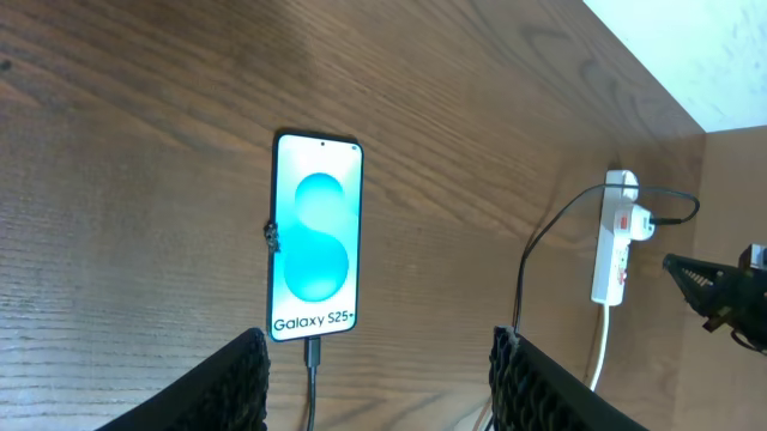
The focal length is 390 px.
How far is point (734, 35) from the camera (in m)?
0.57
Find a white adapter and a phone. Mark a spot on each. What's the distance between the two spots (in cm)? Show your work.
White adapter: pixel (624, 220), depth ~ 55.4 cm
Phone: pixel (318, 159), depth ~ 30.2 cm
Offset across the image ~ 39.7 cm
Depth offset = 55.4 - 30.2 = 25.2 cm
Distance = sqrt(offset across the image**2 + depth offset**2) = sqrt(39.7**2 + 25.2**2) = 47.0 cm
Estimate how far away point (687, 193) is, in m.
0.82
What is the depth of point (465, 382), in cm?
42.7
